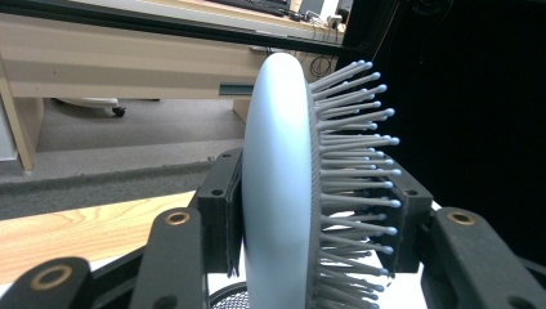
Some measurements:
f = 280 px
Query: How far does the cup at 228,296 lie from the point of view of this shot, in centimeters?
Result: 15.8 cm
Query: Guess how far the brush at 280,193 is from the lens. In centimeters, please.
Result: 6.9 cm
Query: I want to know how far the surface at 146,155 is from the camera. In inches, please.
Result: 55.8 in
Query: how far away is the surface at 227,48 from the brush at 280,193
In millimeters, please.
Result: 1303 mm
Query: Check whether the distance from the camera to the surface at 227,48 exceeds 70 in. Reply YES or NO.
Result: NO
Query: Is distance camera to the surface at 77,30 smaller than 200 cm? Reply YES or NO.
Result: YES
